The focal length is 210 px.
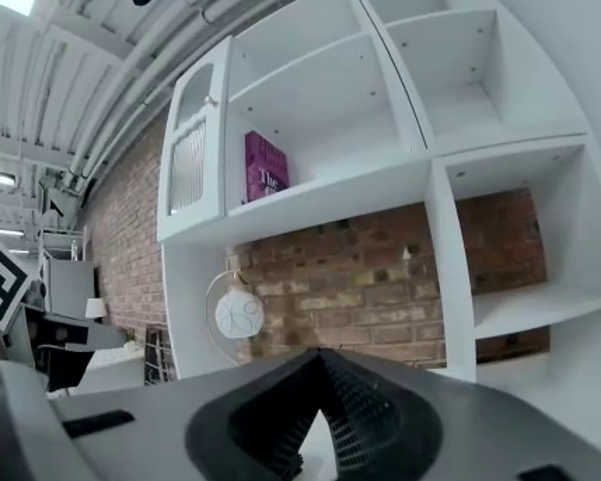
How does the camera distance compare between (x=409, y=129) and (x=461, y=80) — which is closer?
(x=409, y=129)

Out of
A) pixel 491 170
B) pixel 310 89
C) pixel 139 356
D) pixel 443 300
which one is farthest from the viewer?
pixel 139 356

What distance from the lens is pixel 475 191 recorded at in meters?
0.364

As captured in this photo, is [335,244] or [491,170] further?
[335,244]

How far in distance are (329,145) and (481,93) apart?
47.3 cm

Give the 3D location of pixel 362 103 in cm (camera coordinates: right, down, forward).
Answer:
(16.9, -39.7, 53.4)

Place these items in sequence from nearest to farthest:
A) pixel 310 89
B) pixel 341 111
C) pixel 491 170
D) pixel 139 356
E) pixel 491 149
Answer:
pixel 491 149, pixel 491 170, pixel 310 89, pixel 341 111, pixel 139 356

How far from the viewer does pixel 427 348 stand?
49.5 centimetres

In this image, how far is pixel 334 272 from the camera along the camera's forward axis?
25.68 inches

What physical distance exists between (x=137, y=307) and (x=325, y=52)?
5.788 feet

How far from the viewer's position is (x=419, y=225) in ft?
1.778

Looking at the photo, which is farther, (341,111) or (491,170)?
(341,111)

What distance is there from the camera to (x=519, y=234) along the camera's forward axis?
0.400m

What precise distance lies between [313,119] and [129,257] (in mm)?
1653

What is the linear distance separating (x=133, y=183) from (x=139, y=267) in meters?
0.724

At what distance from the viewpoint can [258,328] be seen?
55.0cm

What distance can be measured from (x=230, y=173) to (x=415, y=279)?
560mm

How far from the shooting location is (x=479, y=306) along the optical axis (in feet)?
0.980

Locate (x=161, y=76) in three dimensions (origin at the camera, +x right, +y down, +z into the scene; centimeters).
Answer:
(-99.7, -114.5, 116.1)

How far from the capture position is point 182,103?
0.630 metres

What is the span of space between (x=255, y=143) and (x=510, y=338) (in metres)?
0.877

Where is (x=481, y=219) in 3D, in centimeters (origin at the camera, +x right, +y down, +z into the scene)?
(48.6, -6.2, 45.5)

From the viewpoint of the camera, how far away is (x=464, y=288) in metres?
0.231
